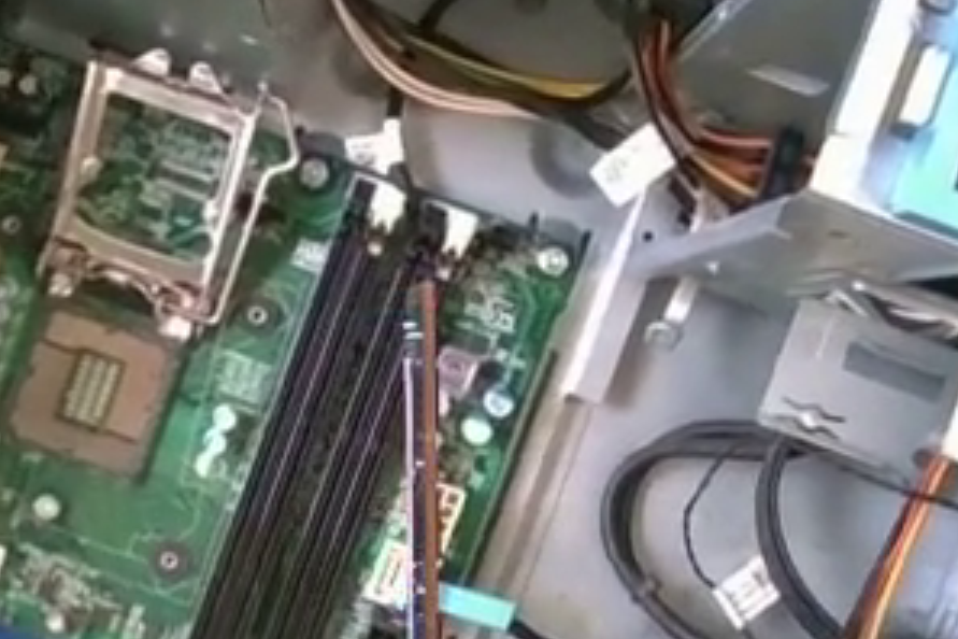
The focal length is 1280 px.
The camera is separated from the motherboard by 37.2 centimetres.
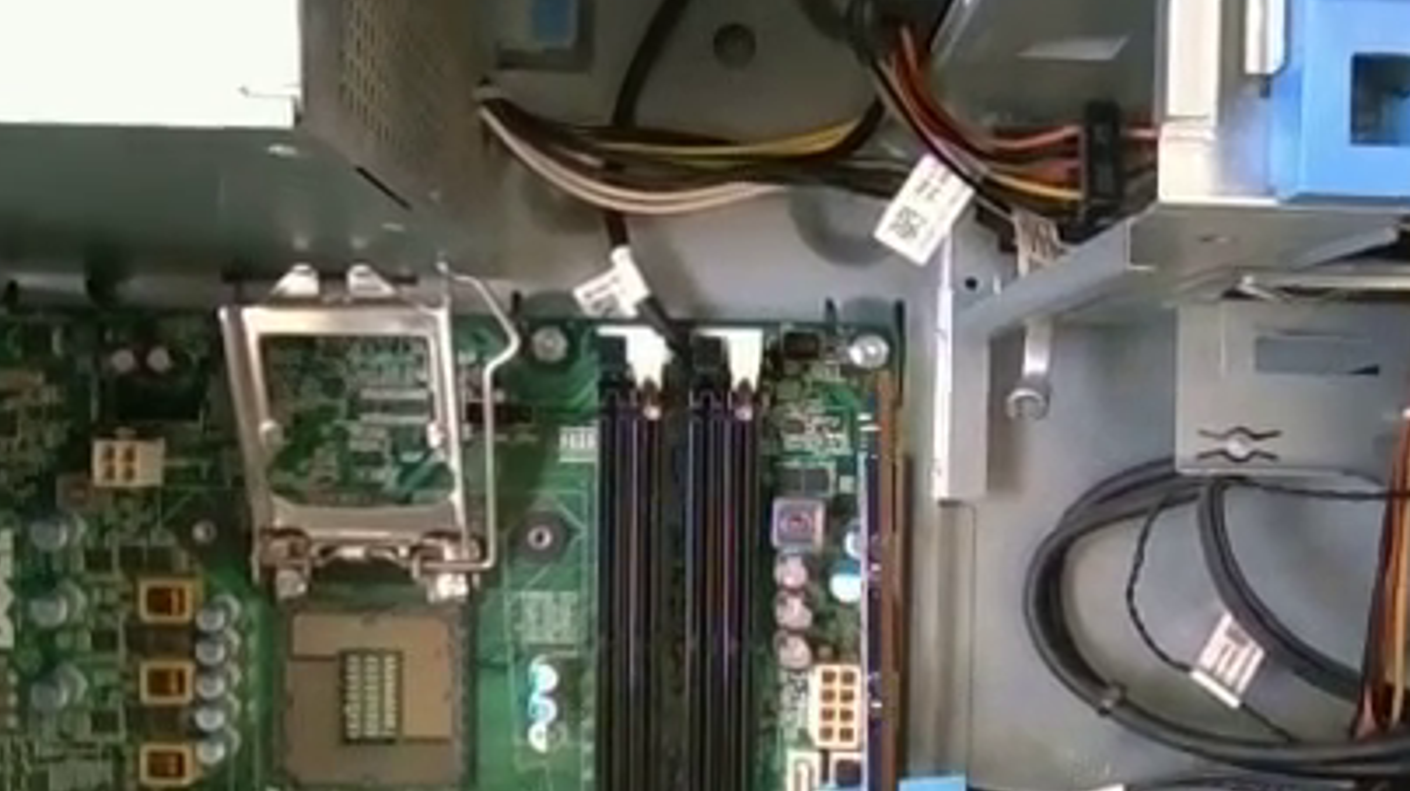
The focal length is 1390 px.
The camera is separated from the square processor socket seen at (376,677) by 31.2 centimetres.
